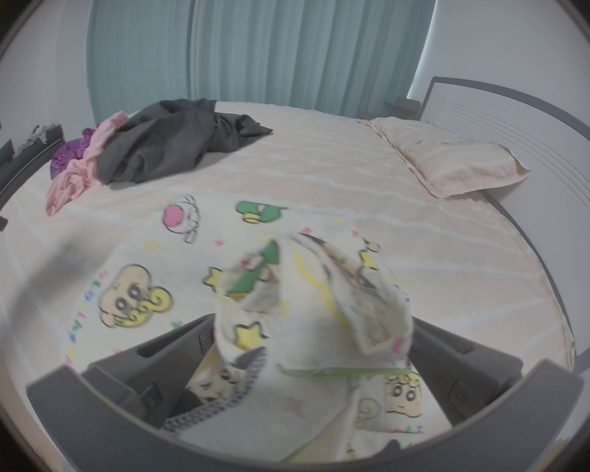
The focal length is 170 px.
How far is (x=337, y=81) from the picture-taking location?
99.7 centimetres

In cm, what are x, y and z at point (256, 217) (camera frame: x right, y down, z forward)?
(-3.6, -1.7, 16.0)

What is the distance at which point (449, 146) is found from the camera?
0.36 m

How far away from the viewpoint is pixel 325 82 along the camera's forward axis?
39.76 inches

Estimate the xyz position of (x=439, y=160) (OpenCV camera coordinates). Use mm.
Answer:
(389, -201, 354)

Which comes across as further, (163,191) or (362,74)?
(362,74)

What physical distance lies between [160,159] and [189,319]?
0.27m

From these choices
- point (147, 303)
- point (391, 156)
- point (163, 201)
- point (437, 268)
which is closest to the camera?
point (147, 303)

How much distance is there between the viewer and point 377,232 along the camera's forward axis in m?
0.21

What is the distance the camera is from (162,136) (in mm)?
213

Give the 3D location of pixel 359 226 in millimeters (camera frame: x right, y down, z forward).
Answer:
(82, -11, 213)

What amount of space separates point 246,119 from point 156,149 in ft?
0.90

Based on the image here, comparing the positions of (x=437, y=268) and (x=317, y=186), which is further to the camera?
(x=317, y=186)

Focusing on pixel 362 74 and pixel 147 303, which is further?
pixel 362 74

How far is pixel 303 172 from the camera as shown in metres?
0.29

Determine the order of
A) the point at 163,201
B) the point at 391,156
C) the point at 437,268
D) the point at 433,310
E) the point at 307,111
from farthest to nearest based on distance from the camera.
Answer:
1. the point at 307,111
2. the point at 391,156
3. the point at 163,201
4. the point at 437,268
5. the point at 433,310

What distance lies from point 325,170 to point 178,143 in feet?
0.87

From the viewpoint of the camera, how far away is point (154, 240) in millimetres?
108

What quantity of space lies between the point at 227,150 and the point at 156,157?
0.14 metres

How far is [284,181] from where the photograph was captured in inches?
10.41

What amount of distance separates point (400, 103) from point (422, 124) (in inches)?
23.00

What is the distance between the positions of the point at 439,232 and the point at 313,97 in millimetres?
1369

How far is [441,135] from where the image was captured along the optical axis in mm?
497
